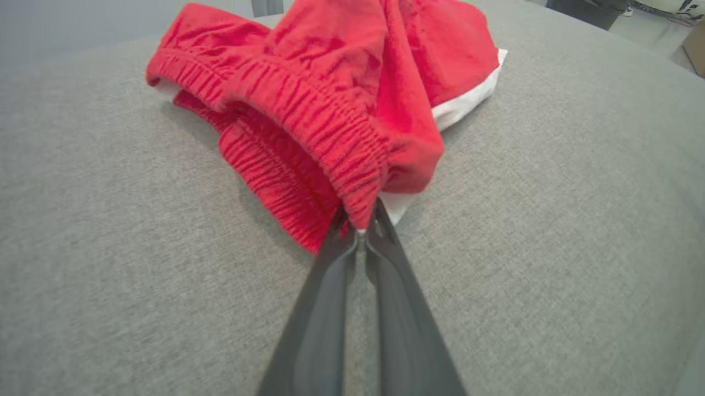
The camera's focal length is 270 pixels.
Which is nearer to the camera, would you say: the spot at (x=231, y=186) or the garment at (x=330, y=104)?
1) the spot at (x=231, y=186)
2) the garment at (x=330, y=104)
2
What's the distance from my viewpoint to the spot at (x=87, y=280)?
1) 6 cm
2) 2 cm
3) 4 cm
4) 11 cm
4
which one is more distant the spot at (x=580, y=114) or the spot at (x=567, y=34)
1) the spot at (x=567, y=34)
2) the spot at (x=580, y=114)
1
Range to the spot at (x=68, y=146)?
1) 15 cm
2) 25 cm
1
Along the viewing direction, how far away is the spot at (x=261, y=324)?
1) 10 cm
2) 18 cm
1
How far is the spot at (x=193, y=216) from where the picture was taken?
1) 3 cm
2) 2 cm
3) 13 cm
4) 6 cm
3
